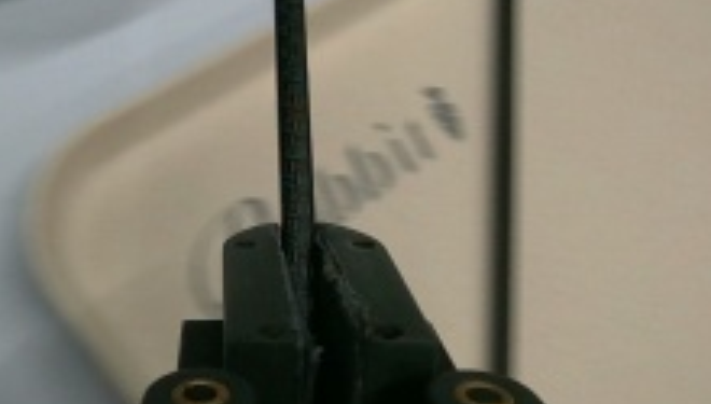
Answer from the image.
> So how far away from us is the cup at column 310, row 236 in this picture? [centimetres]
No cup in view, so I can't say.
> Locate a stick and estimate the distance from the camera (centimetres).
column 499, row 156, 22.0 cm
